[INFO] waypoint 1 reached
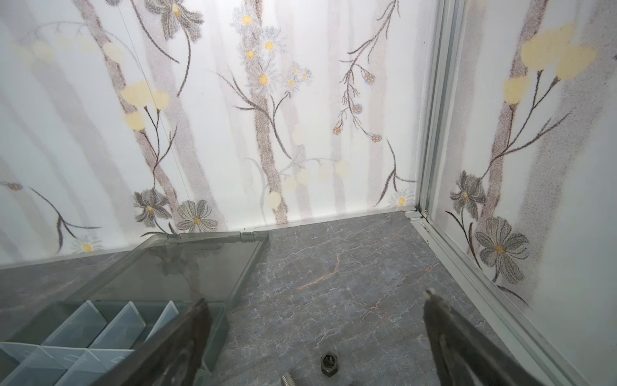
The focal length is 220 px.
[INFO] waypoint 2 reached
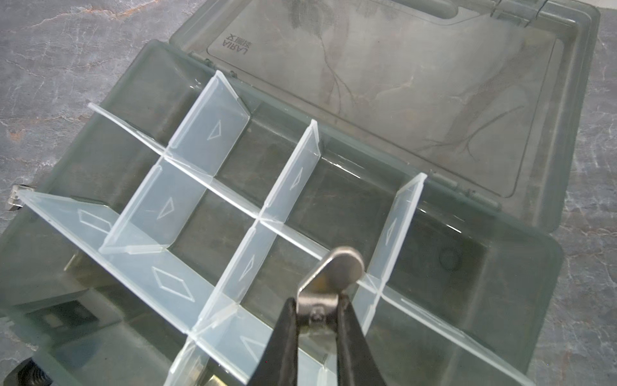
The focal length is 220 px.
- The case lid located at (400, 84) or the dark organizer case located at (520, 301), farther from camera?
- The case lid
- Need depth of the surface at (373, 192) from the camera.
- 170 millimeters
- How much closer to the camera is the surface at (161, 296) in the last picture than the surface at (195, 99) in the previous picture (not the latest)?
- 340 millimeters
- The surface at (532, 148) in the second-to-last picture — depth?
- 310 millimeters
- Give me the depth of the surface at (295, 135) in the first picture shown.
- 511 millimeters
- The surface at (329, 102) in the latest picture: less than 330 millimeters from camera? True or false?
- True
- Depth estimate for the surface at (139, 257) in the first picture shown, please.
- 483 millimeters
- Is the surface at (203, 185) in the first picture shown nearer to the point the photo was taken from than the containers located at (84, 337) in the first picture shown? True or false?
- False
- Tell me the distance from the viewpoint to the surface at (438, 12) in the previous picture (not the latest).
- 425 millimeters
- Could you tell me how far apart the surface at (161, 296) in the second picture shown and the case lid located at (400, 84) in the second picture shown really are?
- 224 millimeters
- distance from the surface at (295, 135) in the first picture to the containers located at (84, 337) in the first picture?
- 476 millimeters
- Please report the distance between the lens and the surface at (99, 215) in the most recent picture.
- 166 millimeters
